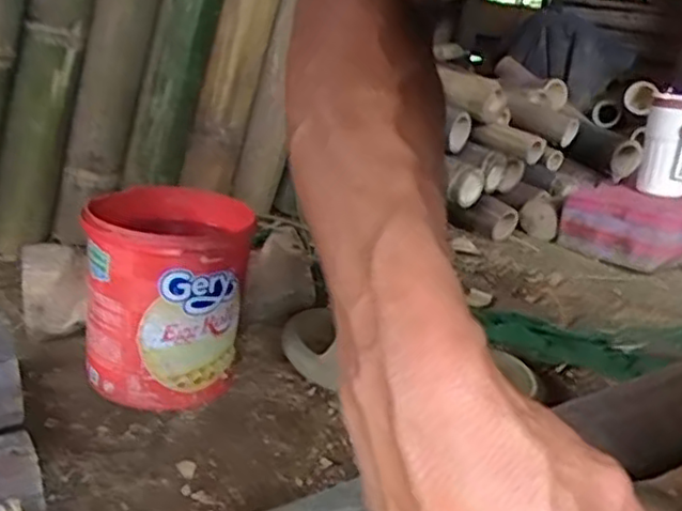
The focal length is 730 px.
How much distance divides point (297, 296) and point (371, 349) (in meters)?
0.516

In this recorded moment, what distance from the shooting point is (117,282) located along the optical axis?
0.571 meters

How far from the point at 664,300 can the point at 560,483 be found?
32.37 inches

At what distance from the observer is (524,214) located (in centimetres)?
115.5

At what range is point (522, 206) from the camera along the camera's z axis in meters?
1.155

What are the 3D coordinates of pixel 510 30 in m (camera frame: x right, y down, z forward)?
(0.378, -0.502, 1.619)

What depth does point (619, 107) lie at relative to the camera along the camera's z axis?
1.529 metres

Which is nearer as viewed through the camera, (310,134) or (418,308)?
(418,308)

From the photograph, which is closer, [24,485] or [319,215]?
[319,215]

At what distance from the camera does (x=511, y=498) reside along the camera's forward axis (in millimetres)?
221

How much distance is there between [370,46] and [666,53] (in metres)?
1.773

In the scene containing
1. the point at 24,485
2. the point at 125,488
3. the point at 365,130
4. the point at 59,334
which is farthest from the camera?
the point at 59,334

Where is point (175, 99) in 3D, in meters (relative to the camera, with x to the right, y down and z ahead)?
(-0.203, -0.192, 0.894)

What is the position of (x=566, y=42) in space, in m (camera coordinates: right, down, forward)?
(0.501, -0.475, 1.616)

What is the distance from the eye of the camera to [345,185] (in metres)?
0.279

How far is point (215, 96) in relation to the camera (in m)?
0.927

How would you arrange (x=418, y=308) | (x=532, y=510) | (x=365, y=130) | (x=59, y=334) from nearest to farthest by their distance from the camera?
(x=532, y=510)
(x=418, y=308)
(x=365, y=130)
(x=59, y=334)

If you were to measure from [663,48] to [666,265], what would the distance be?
3.264 feet

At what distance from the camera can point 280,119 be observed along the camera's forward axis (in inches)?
39.16

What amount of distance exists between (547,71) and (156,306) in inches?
49.91

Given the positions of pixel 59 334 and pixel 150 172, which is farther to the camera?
pixel 150 172

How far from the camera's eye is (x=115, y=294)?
1.884ft

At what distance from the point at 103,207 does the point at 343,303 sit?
38.1 cm
